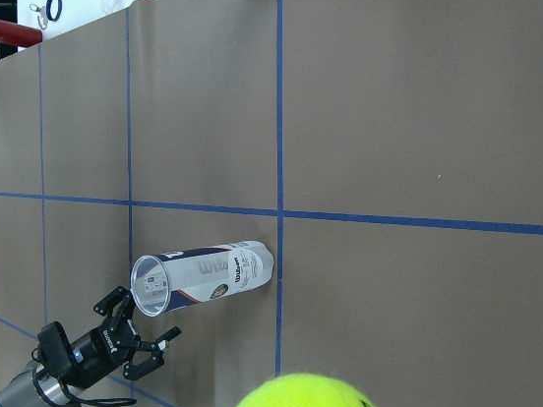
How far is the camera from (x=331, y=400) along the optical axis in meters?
0.149

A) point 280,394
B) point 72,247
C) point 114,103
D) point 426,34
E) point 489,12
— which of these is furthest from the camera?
point 72,247

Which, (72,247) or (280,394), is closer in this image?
(280,394)

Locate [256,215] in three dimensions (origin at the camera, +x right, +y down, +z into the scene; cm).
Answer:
(-2.4, 2.0, 72.8)

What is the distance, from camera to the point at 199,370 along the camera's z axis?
2.726ft

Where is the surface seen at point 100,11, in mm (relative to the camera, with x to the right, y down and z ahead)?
(-440, -496, 1177)

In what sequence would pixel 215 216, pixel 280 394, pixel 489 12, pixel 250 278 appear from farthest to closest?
pixel 215 216
pixel 250 278
pixel 489 12
pixel 280 394

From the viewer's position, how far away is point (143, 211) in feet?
3.032

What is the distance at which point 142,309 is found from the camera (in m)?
0.580

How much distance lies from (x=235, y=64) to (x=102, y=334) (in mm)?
484

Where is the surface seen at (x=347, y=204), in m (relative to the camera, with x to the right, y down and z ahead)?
(0.104, 0.002, 0.621)

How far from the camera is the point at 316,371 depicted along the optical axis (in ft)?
2.173

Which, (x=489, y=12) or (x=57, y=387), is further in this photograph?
(x=57, y=387)

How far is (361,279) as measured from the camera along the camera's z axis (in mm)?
612

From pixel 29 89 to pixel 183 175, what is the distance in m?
0.681

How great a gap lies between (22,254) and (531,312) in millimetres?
1291

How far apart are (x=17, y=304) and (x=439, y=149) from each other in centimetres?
129.8

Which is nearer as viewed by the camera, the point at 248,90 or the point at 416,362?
the point at 416,362

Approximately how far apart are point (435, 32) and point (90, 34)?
31.03 inches

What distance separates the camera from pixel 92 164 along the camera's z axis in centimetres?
103.9

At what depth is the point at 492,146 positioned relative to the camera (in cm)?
50.4

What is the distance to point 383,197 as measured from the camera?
589 millimetres

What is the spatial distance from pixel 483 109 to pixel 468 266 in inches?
7.05
